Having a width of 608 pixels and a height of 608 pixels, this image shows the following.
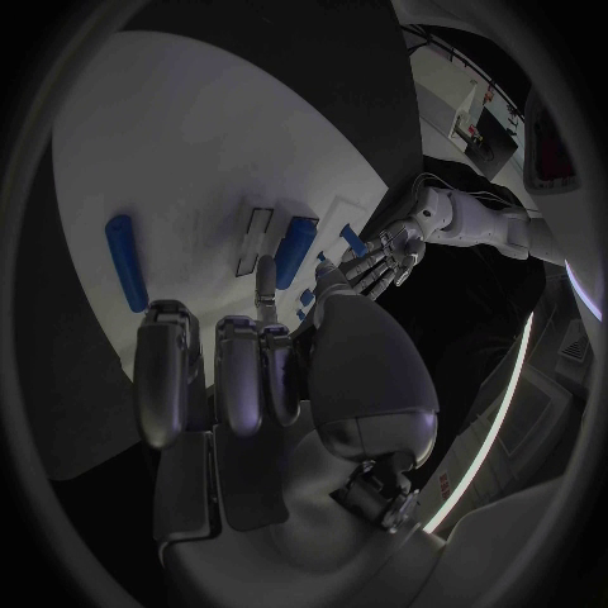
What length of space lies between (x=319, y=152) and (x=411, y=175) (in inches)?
14.62

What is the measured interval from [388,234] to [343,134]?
258mm

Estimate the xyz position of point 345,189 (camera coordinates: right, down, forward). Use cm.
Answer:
(5.4, -10.7, 17.8)

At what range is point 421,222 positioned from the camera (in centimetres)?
31.8

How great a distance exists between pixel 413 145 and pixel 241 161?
34.7 cm

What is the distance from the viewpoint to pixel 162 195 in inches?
2.56

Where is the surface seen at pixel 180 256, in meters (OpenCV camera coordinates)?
(-0.081, -0.026, 0.099)

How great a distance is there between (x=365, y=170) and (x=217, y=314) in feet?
0.736

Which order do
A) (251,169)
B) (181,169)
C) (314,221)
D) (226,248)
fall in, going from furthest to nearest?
1. (314,221)
2. (226,248)
3. (251,169)
4. (181,169)

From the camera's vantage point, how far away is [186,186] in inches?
2.85

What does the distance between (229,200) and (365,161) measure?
0.535 ft

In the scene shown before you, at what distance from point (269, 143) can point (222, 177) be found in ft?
0.110

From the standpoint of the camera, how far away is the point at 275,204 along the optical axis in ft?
0.419

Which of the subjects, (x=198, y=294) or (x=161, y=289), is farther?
(x=198, y=294)

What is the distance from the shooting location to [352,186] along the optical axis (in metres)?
0.185

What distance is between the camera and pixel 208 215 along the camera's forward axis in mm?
95

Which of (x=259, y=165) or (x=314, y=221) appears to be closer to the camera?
(x=259, y=165)

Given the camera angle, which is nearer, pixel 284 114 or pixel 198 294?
pixel 284 114

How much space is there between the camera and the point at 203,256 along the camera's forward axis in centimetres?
11.4

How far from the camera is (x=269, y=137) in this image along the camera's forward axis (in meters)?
0.084

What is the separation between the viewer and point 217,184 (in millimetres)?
84

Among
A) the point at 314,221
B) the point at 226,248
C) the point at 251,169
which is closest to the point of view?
the point at 251,169

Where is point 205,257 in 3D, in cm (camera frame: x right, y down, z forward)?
(-7.0, -2.8, 11.6)
